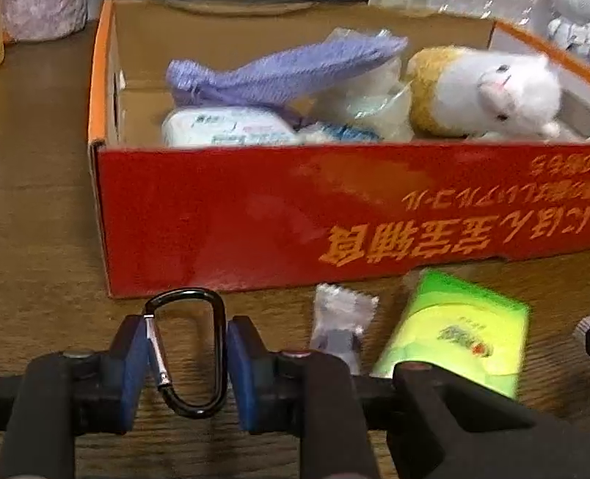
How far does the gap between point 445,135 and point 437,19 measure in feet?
0.393

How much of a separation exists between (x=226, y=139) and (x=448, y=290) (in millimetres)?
117

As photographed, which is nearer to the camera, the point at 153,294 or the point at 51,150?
the point at 153,294

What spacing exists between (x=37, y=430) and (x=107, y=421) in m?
0.022

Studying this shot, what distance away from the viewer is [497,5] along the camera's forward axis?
0.624 m

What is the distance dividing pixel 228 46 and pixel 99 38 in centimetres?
13.8

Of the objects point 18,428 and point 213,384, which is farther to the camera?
point 213,384

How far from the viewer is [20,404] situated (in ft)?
0.248

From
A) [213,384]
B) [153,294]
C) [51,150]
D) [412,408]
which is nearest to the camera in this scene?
[412,408]

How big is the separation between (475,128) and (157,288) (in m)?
0.221

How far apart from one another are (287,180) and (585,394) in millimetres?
155

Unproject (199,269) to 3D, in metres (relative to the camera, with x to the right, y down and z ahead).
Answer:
(-0.037, 0.012, 0.213)

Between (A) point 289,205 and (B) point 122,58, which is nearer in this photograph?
(A) point 289,205

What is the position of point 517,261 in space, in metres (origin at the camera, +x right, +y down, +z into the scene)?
(0.117, 0.013, 0.271)

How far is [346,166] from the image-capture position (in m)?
0.199

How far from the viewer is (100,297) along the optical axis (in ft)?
0.709

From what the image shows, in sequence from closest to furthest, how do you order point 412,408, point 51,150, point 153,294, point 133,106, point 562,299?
point 412,408
point 153,294
point 562,299
point 51,150
point 133,106

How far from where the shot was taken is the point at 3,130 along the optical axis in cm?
32.0

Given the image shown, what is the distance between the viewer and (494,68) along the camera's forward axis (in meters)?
0.302

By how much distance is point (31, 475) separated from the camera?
0.059 metres

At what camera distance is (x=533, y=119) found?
30.3 centimetres

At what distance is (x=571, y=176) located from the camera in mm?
242

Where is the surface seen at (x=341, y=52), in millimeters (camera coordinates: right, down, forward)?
(28, -102, 290)
